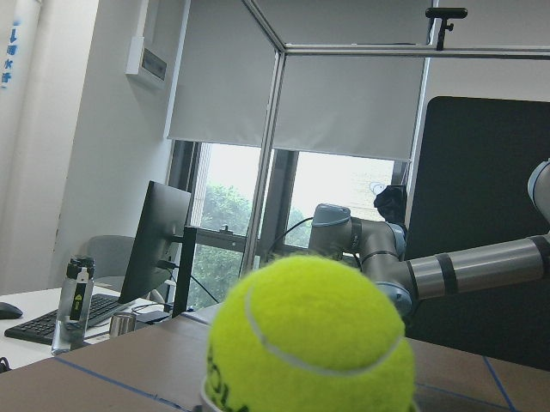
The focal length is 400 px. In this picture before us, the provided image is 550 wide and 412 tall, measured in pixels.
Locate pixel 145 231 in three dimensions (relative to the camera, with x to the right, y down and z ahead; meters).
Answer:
(-0.335, 0.060, 1.032)

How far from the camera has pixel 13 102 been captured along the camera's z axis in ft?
7.25

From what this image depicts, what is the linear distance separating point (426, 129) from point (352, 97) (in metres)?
0.53

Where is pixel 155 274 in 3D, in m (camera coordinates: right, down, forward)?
(-0.360, 0.199, 1.205)

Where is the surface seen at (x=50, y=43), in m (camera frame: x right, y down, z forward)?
(-1.283, -0.941, 2.268)

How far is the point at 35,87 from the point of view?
2.28 meters

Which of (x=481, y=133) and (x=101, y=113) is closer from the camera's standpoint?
(x=481, y=133)

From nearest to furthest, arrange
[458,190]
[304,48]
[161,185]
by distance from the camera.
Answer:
[161,185]
[304,48]
[458,190]

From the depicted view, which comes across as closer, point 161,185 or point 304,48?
point 161,185

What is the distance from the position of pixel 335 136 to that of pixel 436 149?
62.7 cm

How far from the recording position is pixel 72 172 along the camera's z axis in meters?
2.22

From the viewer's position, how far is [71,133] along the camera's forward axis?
7.203 ft

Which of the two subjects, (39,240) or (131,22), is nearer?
(39,240)

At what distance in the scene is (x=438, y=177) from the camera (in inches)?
86.11

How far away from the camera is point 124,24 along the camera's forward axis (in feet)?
7.95

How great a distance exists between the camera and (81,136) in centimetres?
224.1

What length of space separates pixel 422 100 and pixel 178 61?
1.75 m

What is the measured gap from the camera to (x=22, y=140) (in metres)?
2.28

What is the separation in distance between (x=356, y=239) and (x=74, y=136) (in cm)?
191.7

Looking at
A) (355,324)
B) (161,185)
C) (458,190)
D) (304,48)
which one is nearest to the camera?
(355,324)

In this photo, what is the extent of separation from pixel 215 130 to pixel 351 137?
3.178 feet

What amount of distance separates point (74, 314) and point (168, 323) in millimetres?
221

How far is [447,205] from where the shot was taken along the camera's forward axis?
2151 mm
